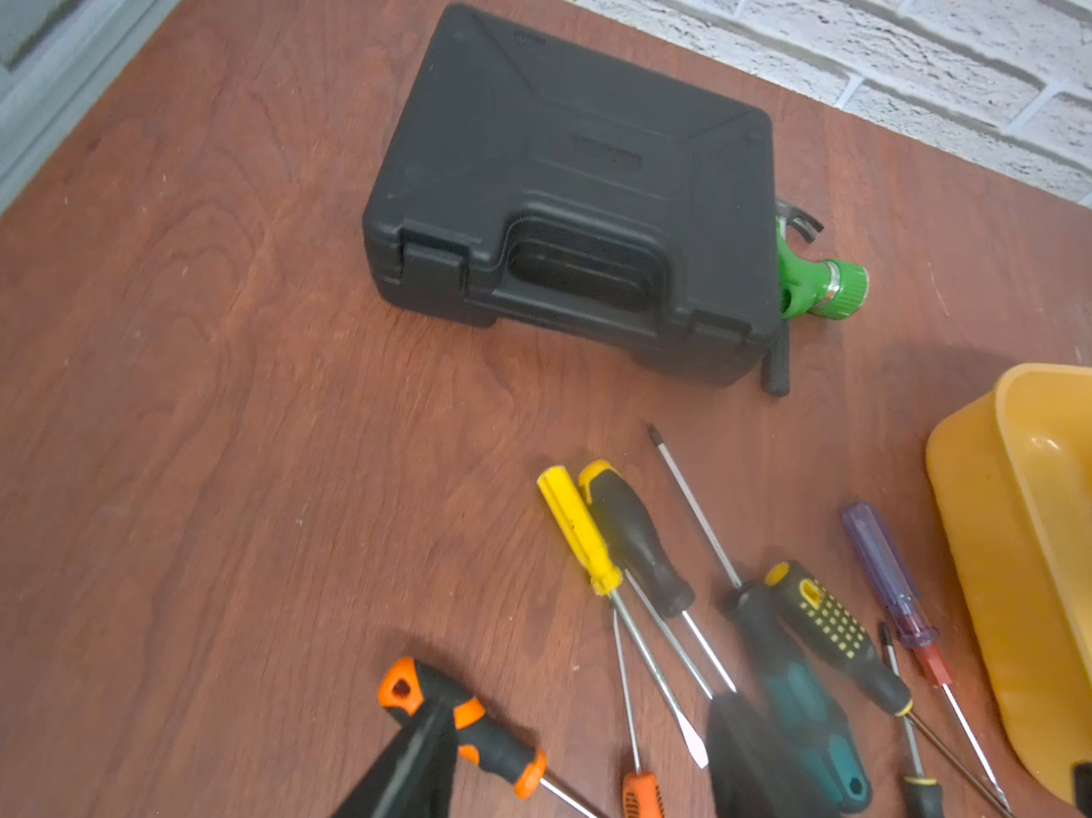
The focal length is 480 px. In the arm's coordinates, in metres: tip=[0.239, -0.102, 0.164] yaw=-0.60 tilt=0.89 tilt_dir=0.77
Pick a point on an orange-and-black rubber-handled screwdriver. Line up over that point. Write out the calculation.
Orange-and-black rubber-handled screwdriver: at (504, 756)
Where the gripper would land: (512, 673)
Offset right in the picture ≈ -0.003 m
Offset up in the picture ≈ -0.031 m
Picture right, in the arm's axes = (cos(yaw), sin(yaw)) = (cos(-0.60), sin(-0.60)) = (0.825, -0.565)
Picture up, in the arm's axes = (-sin(yaw), cos(yaw)) = (0.565, 0.825)
Move = offset right × picture right + offset up × picture up = -0.003 × (0.825, -0.565) + (-0.031) × (0.565, 0.825) = (-0.020, -0.024) m
Target = tip + move = (0.239, -0.102) + (-0.020, -0.024) = (0.219, -0.126) m
Length of the move = √((-0.020)² + (-0.024)²) = 0.031 m
Lined up to begin with (within 0.02 m)? 0.031 ≥ 0.02, so no
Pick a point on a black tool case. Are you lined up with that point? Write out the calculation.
Black tool case: at (570, 200)
Where the gripper would land: (512, 673)
Offset right in the picture ≈ 0.013 m
Offset up in the picture ≈ 0.229 m
Picture right, in the arm's axes = (cos(yaw), sin(yaw)) = (cos(-0.60), sin(-0.60)) = (0.825, -0.565)
Picture up, in the arm's axes = (-sin(yaw), cos(yaw)) = (0.565, 0.825)
Move = offset right × picture right + offset up × picture up = 0.013 × (0.825, -0.565) + 0.229 × (0.565, 0.825) = (0.140, 0.182) m
Target = tip + move = (0.239, -0.102) + (0.140, 0.182) = (0.379, 0.080) m
Length of the move = √(0.140² + 0.182²) = 0.230 m
Lined up (within 0.02 m)? 0.230 ≥ 0.02, so no
